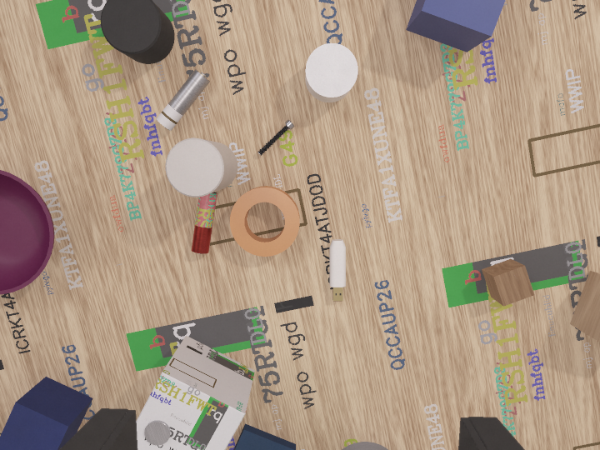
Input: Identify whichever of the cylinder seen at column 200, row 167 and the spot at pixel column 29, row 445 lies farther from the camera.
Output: That would be the spot at pixel column 29, row 445.
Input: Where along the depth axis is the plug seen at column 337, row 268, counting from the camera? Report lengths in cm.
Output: Depth: 39.1 centimetres.
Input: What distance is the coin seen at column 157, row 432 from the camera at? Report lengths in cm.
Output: Approximately 34.2 centimetres.
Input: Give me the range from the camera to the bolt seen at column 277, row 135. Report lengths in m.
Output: 0.381 metres or so.
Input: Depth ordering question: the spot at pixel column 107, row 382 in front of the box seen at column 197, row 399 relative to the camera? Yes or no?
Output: No.
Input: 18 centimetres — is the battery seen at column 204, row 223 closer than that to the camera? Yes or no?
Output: No.
